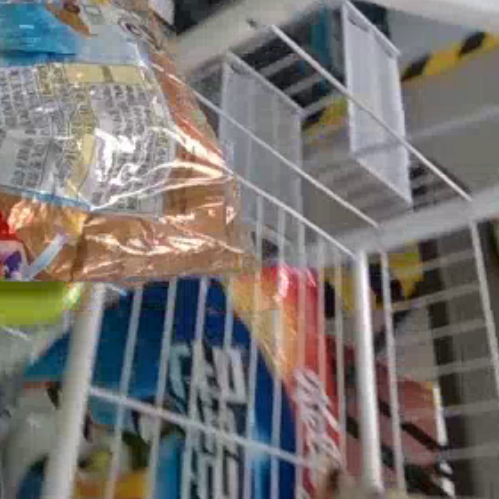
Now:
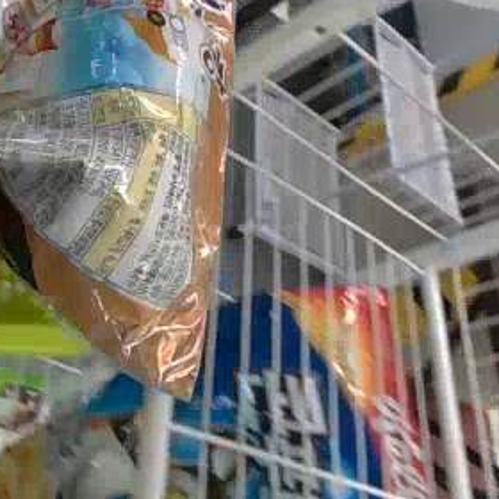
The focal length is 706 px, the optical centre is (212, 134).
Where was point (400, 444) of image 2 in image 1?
[316, 415]
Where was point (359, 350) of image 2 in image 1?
[284, 325]
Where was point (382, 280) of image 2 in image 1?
[313, 261]
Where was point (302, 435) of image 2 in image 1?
[219, 403]
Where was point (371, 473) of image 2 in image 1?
[285, 439]
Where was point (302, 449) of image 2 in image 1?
[219, 416]
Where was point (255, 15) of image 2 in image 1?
out of view
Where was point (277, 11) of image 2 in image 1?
out of view
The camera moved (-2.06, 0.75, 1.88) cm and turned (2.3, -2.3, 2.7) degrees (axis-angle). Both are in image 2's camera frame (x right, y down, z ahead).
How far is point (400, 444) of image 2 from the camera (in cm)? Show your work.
Same point in image 1: (316, 415)
Lens distortion: small
Corrected for the turn = (316, 415) rotated by (-2.3, 2.3, -2.7) degrees = (361, 444)
Disparity in x = 361 − 400 = -39 px
Pixels from centre = 361 − 212 = 149 px
Depth = (focal length × move right − pixels from centre × move ahead) / disparity = (706 × (-2.06) − 149 × 1.88) / (-39) = (-1454.36 − 280.12) / (-39) = -1734.48 / (-39) = 44.5 cm
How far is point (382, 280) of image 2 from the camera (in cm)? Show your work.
Same point in image 1: (313, 261)
Lens distortion: small
Corrected for the turn = (313, 261) rotated by (-2.3, 2.3, -2.7) degrees = (350, 286)
Disparity in x = 350 − 382 = -32 px
Pixels from centre = 350 − 212 = 138 px
Depth = (focal length × move right − pixels from centre × move ahead) / disparity = (706 × (-2.06) − 138 × 1.88) / (-32) = (-1454.36 − 259.44) / (-32) = -1713.8 / (-32) = 53.6 cm
